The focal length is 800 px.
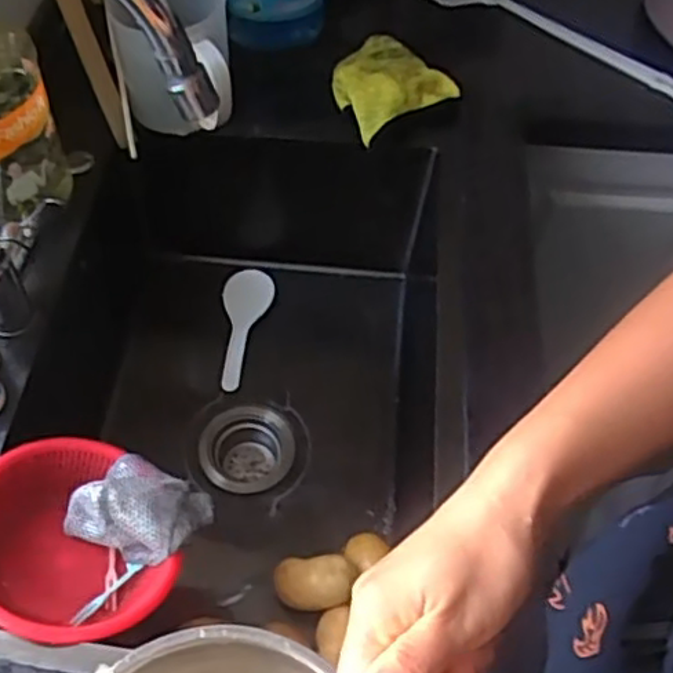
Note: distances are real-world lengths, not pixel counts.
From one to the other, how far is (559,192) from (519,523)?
71.4 cm

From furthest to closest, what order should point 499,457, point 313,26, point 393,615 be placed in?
point 313,26, point 499,457, point 393,615

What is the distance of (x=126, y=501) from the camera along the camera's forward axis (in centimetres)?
61.4

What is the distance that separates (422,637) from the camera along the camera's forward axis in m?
0.329

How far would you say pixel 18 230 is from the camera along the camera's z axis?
69.0cm

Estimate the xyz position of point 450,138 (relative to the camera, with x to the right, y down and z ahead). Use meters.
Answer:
(0.117, -0.212, 0.869)

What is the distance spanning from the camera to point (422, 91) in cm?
87.5

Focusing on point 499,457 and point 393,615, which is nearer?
point 393,615

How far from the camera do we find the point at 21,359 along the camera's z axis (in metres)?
0.694

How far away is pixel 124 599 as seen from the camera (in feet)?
2.048

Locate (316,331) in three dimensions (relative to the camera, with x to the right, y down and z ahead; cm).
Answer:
(-2.8, -0.7, 96.2)

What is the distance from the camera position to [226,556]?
1207 millimetres

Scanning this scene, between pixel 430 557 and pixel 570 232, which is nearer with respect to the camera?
pixel 430 557

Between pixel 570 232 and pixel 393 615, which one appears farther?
pixel 570 232

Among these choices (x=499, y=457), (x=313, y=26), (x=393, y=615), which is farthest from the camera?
(x=313, y=26)

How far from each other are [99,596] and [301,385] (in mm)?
366

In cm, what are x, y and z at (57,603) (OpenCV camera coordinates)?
(-22.1, 21.0, 61.1)

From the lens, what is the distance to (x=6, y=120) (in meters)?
0.676

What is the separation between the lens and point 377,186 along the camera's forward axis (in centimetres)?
91.1

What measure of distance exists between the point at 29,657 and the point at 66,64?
658 millimetres

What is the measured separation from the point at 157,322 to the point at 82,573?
19.27 inches

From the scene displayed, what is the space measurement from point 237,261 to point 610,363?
0.669 metres

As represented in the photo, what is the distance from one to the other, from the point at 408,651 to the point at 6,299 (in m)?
0.511
